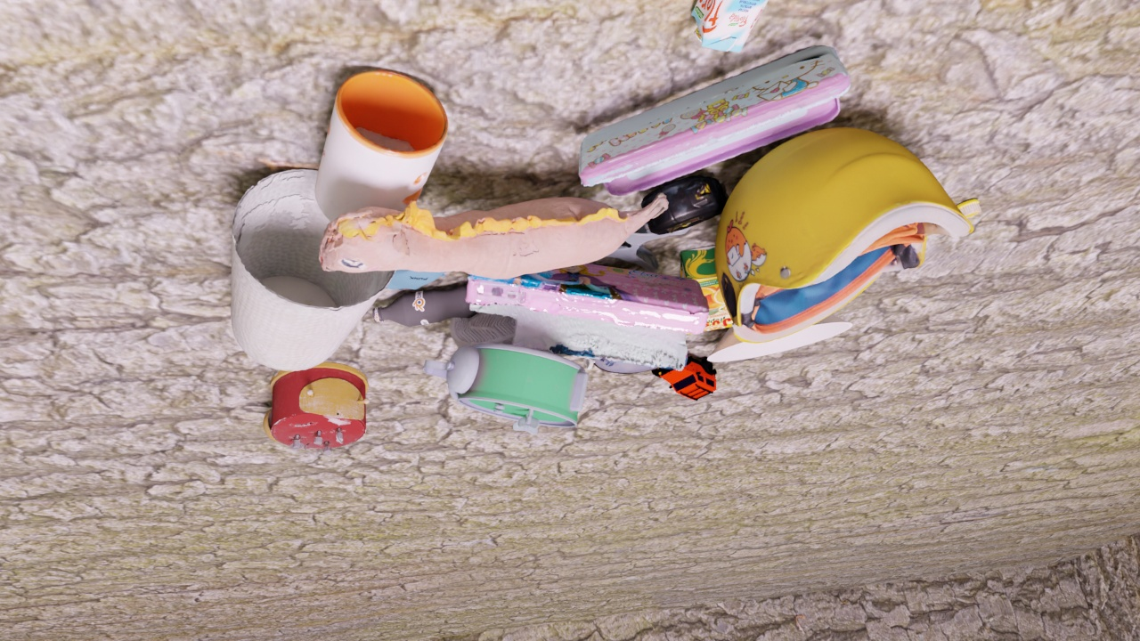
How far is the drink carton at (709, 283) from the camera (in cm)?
91.5
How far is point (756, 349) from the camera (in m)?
0.971
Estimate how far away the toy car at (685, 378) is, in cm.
108.3
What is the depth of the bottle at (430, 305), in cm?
86.5
